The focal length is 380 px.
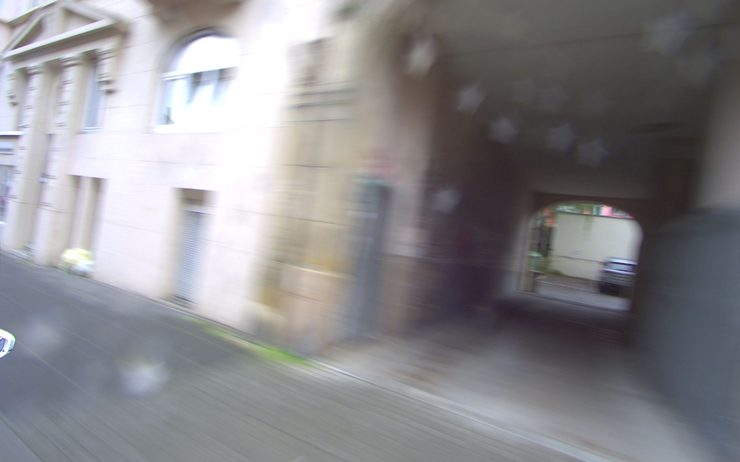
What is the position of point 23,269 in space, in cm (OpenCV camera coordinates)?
(-696, 54, 759)

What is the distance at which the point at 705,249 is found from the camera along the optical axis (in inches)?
153

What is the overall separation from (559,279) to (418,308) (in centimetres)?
1957

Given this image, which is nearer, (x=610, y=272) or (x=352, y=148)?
(x=352, y=148)

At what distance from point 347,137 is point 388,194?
108 centimetres

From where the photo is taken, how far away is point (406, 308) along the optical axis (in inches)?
225

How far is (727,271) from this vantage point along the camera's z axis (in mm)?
3376

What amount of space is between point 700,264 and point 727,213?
0.68 metres

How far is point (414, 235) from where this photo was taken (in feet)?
18.6

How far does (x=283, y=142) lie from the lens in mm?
4793

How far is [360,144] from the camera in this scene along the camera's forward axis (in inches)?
181

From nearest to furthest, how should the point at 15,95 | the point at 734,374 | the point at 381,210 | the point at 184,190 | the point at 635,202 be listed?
the point at 734,374, the point at 381,210, the point at 184,190, the point at 15,95, the point at 635,202

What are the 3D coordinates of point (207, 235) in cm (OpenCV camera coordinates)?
(-247, -9, 572)

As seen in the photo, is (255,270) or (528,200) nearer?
(255,270)

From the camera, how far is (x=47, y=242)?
817 cm

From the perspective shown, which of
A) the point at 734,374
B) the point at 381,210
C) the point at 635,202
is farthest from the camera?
the point at 635,202

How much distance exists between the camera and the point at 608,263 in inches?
961

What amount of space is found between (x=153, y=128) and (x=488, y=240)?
7935 mm

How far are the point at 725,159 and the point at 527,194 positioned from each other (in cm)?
1018

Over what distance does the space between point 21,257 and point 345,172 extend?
29.4 ft

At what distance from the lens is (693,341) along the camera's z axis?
3869mm

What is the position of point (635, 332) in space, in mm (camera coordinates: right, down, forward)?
(6075, 2022, 8768)

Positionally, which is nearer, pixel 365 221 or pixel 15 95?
pixel 365 221
